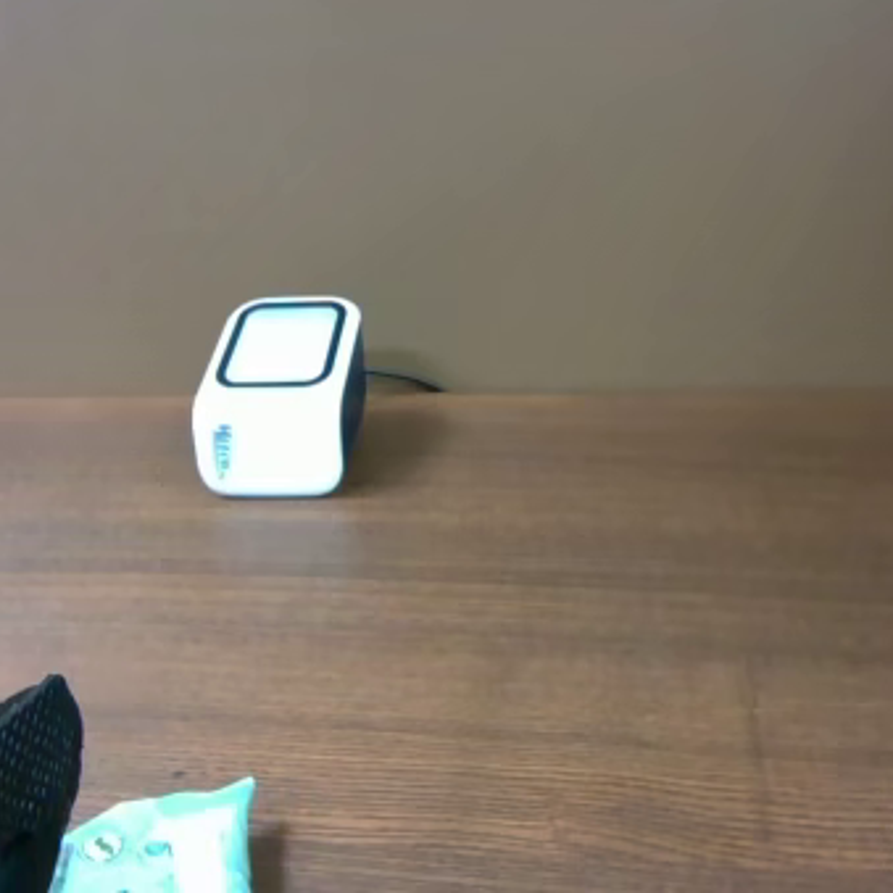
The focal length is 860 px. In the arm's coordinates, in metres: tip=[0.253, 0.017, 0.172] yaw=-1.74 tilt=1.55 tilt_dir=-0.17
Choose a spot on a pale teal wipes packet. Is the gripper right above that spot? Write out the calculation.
Pale teal wipes packet: pixel (159, 844)
Spot straight below the gripper: below the image
Error right in the image ≈ -0.113 m
Error up in the image ≈ 0.114 m
Image right, in the arm's axes = (cos(yaw), sin(yaw)) = (cos(-1.74), sin(-1.74)) = (-0.168, -0.986)
Image up, in the arm's axes = (-sin(yaw), cos(yaw)) = (0.986, -0.168)
Move = error right × image right + error up × image up = -0.113 × (-0.168, -0.986) + 0.114 × (0.986, -0.168) = (0.131, 0.092) m
New position = tip + move = (0.253, 0.017) + (0.131, 0.092) = (0.384, 0.109) m
Distance to move = √(0.131² + 0.092²) = 0.160 m
Lined up (within 0.02 m)? 0.160 ≥ 0.02, so no
